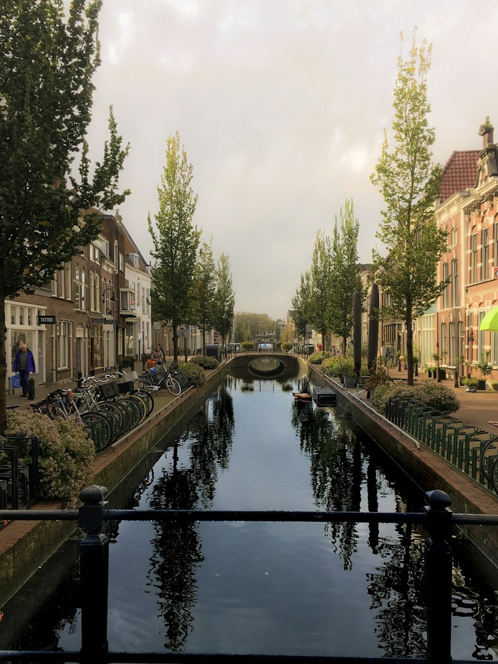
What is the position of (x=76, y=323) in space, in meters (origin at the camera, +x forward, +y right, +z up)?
(35.17, -9.35, 0.47)

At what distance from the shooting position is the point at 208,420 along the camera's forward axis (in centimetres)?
2087

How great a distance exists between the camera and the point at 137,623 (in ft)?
19.0

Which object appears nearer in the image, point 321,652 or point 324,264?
point 321,652

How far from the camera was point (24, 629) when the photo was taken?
5.65 meters

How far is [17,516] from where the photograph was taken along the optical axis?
290 cm

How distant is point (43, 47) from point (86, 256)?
97.5 feet

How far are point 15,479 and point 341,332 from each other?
1341 inches

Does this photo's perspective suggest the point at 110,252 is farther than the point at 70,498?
Yes

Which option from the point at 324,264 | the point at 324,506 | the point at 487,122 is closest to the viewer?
the point at 324,506

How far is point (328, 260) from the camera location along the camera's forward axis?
48.9m

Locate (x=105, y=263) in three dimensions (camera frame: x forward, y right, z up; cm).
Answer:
(4615, -1017, 487)

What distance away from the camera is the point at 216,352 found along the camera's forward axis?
55915 mm

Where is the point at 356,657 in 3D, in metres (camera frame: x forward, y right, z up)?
(2.70, 0.46, -1.41)

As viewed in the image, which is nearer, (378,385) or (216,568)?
(216,568)

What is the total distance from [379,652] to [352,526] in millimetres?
3837

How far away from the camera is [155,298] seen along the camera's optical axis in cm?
3203

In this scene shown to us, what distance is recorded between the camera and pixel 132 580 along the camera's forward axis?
271 inches

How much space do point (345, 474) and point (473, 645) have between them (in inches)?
281

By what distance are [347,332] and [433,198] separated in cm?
1985

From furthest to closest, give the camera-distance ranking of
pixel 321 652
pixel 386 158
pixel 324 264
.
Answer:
pixel 324 264
pixel 386 158
pixel 321 652

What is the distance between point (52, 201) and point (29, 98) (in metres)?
1.31

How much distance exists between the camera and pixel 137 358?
60125 millimetres
